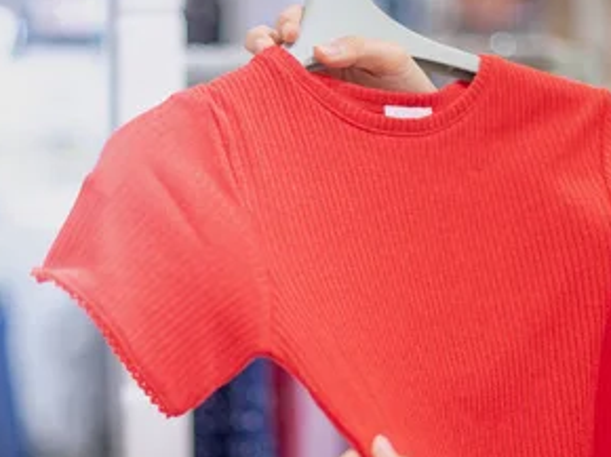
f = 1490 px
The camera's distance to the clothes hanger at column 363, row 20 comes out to four feet.
